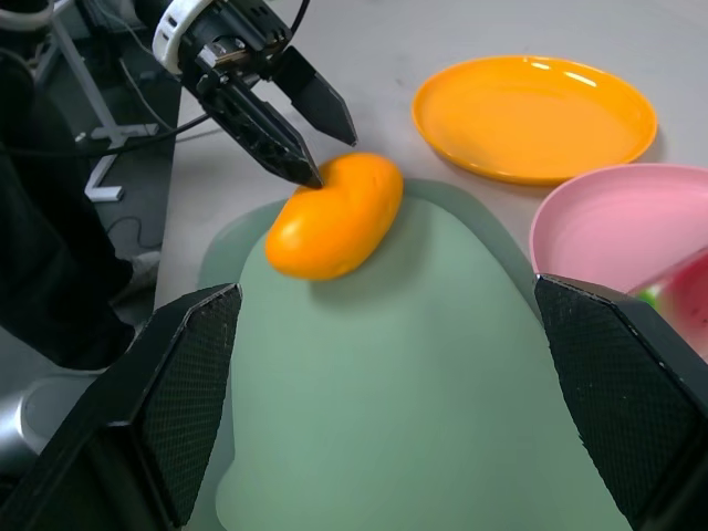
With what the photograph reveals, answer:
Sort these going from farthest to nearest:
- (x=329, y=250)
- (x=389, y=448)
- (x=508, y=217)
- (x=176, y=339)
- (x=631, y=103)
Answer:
1. (x=631, y=103)
2. (x=508, y=217)
3. (x=329, y=250)
4. (x=389, y=448)
5. (x=176, y=339)

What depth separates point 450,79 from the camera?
16.73 inches

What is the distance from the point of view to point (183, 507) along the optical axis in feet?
0.22

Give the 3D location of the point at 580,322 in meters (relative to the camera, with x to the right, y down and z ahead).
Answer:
(0.044, 0.011, 0.082)

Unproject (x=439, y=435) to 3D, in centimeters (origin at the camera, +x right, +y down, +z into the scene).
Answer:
(4.5, 8.4, 21.2)

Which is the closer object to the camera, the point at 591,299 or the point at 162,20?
the point at 591,299

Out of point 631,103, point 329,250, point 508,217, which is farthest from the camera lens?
point 631,103

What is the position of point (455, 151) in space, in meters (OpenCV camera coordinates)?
(0.087, -0.092, 0.355)

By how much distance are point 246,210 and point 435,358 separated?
7.26 inches

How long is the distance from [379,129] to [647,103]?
222 mm

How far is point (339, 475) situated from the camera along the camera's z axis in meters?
0.20

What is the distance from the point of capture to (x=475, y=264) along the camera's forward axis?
276 mm

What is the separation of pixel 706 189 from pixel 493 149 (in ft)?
0.48

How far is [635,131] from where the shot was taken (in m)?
0.35

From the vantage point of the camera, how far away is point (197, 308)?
0.08m

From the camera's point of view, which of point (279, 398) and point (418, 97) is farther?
point (418, 97)

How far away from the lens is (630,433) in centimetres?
6.8

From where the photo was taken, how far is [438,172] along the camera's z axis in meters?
0.35

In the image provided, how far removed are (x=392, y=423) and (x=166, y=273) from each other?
18.6 centimetres

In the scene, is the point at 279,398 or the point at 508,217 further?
the point at 508,217

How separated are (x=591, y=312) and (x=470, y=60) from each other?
1.545ft

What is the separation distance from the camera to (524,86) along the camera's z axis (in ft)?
1.37

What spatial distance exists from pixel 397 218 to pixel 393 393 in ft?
0.42
